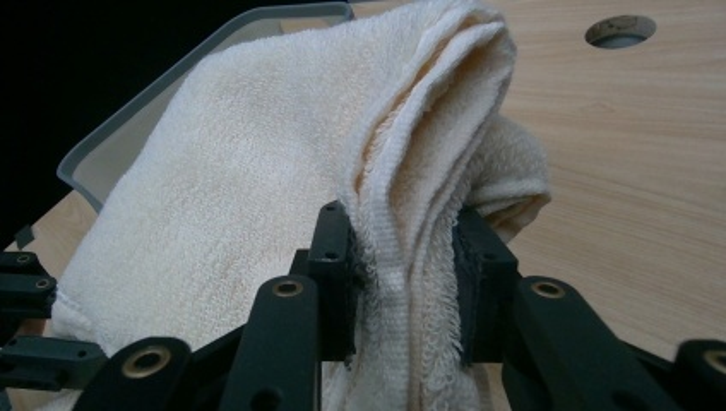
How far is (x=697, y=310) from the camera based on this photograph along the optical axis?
17.3cm

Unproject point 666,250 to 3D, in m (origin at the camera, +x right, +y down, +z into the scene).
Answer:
(0.160, 0.024, 0.194)

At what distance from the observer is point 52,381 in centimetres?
14.8

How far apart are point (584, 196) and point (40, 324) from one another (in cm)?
31.2

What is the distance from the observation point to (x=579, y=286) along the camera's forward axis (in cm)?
19.8

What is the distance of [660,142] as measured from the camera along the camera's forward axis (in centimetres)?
23.4

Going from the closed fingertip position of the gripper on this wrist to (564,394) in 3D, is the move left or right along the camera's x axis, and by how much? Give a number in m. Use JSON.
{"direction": "right", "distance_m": 0.018}

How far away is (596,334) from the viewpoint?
0.06m

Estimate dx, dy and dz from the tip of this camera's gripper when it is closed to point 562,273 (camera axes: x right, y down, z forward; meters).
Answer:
(0.102, 0.031, 0.093)

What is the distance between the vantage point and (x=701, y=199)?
203 millimetres

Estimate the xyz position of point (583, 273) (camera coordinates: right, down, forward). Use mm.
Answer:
(120, 37, 202)

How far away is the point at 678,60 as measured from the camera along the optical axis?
0.27 metres

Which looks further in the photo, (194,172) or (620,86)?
(620,86)

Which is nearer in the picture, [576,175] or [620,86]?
[576,175]

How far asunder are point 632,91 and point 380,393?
11.61 inches

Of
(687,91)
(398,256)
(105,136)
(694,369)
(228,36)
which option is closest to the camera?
(694,369)

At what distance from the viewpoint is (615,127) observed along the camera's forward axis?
0.830ft

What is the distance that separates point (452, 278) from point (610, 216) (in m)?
0.18

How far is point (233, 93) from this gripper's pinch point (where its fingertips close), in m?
0.07

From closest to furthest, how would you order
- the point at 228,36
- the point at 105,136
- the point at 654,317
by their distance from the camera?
the point at 654,317 < the point at 105,136 < the point at 228,36

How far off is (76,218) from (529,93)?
523 mm

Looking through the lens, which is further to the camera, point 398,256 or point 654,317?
point 654,317

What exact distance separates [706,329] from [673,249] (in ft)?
0.14

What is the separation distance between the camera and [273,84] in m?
0.12

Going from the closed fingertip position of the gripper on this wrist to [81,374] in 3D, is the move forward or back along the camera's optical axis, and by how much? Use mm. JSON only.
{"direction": "forward", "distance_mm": 35}

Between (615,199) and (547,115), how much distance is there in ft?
0.30

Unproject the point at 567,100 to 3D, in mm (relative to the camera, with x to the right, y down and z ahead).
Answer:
(158, -81, 285)
